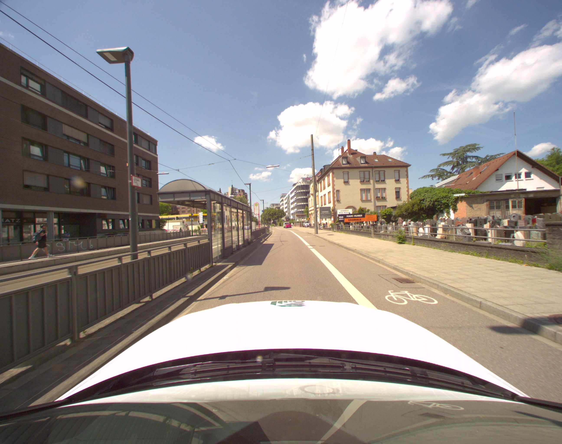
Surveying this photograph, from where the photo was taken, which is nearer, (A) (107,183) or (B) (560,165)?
(A) (107,183)

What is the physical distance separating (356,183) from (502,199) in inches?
836

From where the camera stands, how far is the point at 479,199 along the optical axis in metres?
21.0

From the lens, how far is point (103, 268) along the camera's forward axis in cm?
307

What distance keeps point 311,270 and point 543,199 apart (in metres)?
31.1

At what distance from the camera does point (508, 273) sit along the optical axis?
505 centimetres

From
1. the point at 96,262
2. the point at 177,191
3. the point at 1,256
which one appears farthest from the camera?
the point at 1,256

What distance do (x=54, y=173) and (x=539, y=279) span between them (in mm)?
33768

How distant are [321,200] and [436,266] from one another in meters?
44.1

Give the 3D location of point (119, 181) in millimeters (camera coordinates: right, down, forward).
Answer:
(-23106, -5411, 29368)

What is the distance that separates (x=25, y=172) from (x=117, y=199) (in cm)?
999

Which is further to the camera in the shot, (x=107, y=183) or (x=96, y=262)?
(x=107, y=183)

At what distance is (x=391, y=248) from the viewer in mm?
10143

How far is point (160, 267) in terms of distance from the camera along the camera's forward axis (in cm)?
439

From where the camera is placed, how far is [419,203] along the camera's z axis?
2494 centimetres

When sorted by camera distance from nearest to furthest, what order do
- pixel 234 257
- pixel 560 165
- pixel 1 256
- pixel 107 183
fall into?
pixel 234 257, pixel 1 256, pixel 107 183, pixel 560 165

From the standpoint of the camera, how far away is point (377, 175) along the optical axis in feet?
131

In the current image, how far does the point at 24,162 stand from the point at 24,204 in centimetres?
374

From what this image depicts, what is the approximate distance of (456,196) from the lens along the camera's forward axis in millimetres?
21854

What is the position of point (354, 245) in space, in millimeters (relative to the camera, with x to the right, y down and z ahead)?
(4022, 1434, 12116)

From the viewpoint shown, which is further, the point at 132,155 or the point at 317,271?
the point at 317,271

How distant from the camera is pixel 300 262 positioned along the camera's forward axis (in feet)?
26.7

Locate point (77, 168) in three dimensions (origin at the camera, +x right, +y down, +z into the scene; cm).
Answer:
(-2344, -579, 2374)
